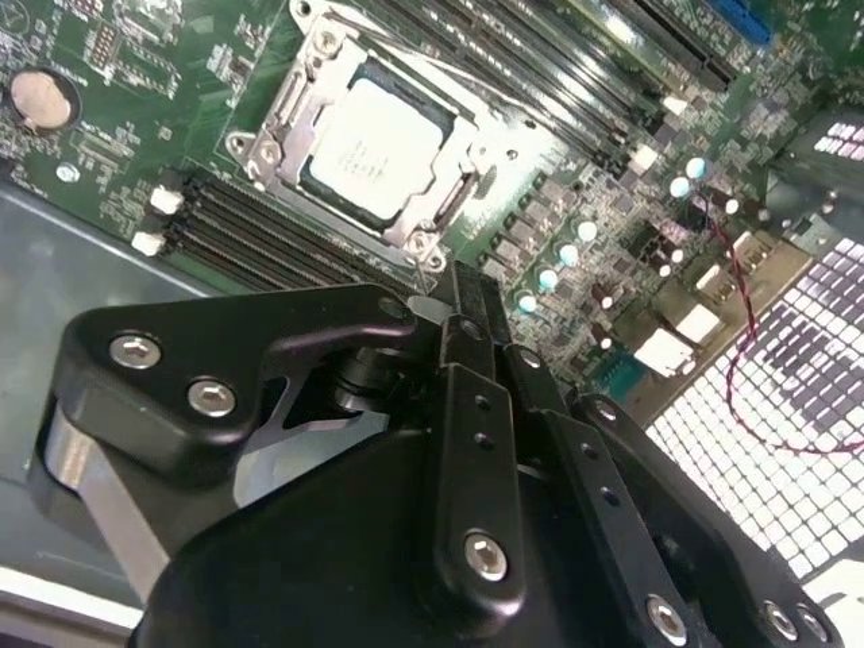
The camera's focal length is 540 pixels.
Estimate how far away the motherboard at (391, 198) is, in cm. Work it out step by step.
Real size ~ 31.0 cm
Endpoints: (43, 198), (766, 198)
Apparent size = 766 - 43 = 723 px
Distance from the camera = focal length * real size / apparent size = 540 * 31.0 / 723 = 23.2 cm
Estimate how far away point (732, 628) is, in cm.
7.8
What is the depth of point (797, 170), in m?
0.218
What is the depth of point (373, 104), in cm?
20.2
